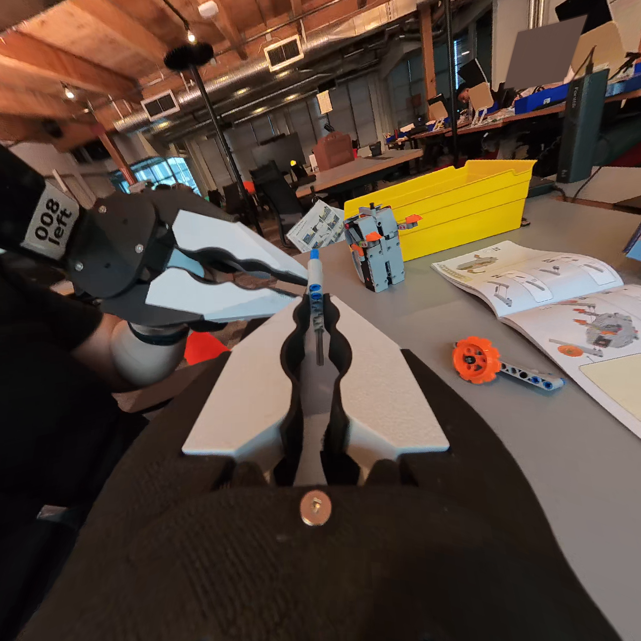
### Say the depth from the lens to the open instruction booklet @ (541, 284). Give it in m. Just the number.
0.293

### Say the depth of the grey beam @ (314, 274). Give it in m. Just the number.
0.136

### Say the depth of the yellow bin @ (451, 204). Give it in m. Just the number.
0.433

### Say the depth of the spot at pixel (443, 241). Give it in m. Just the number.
0.472

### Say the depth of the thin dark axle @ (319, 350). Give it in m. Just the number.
0.172

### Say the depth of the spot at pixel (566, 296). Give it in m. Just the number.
0.283

